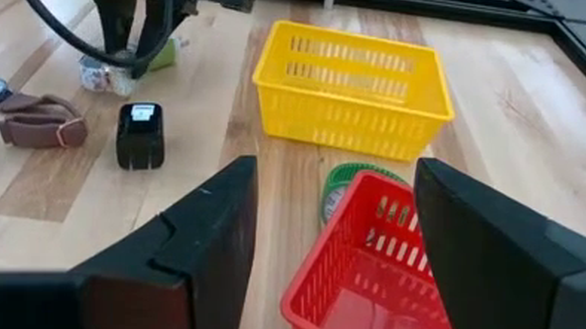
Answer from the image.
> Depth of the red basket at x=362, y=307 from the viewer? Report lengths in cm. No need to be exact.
28 cm
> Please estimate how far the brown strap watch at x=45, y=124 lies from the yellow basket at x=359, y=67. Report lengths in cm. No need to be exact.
27 cm
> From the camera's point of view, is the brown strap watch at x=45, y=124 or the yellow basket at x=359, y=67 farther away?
The yellow basket
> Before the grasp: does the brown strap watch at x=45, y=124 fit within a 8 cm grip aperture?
Yes
